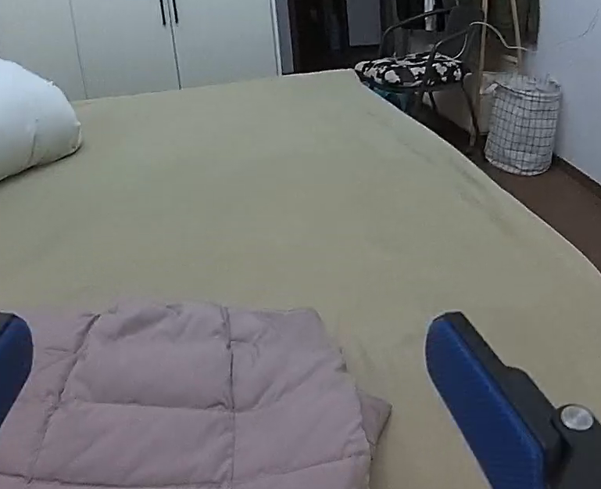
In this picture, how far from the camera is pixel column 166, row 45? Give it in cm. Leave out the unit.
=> 216.9
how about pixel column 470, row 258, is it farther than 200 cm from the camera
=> no
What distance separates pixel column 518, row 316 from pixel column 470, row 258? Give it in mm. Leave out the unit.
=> 135
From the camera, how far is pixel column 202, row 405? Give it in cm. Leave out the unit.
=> 36.9
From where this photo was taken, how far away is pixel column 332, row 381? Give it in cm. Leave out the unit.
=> 40.4
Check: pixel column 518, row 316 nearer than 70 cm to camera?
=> yes
